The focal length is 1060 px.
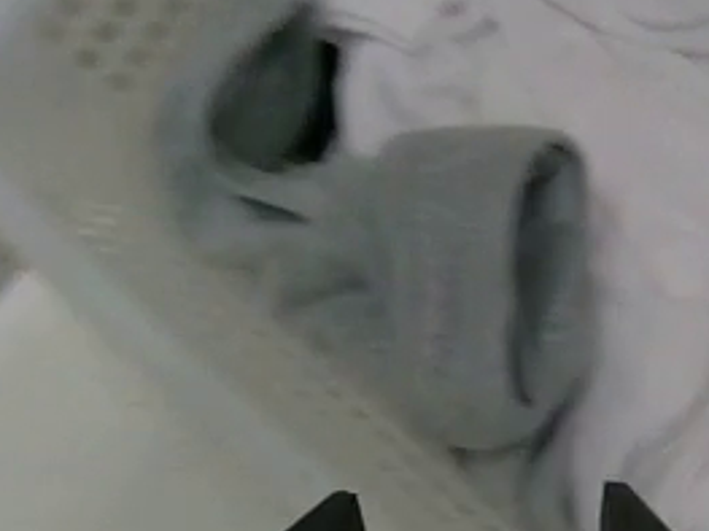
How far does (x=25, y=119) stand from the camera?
34.4 cm

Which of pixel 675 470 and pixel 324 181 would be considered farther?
pixel 324 181

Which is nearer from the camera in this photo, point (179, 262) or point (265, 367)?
point (265, 367)

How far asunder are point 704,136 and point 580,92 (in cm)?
3.8

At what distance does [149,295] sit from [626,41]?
14.9cm

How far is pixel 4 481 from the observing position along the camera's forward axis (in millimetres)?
425

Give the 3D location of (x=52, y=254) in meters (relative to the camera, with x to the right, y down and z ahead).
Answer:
(-0.080, -0.002, 0.303)

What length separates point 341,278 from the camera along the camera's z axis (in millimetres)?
305

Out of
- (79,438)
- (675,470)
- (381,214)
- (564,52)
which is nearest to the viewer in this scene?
(675,470)

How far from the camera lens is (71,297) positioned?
29.6 centimetres

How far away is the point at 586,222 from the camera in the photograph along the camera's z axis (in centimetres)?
26.9

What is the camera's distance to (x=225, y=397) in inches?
10.40

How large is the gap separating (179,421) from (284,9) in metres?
0.158

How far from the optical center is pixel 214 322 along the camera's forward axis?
0.989 feet

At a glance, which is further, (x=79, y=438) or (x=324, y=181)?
(x=79, y=438)

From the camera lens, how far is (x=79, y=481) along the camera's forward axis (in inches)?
16.14

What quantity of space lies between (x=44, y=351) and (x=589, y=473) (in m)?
0.255

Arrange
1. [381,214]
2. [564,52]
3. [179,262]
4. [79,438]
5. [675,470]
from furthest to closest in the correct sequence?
[79,438] > [179,262] > [564,52] > [381,214] > [675,470]

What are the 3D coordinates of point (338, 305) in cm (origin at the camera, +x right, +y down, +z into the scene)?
(-0.4, 1.2, 30.8)

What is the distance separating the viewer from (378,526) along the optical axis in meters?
0.236

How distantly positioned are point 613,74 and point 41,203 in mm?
165

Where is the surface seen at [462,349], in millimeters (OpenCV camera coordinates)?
(27, 21, 259)
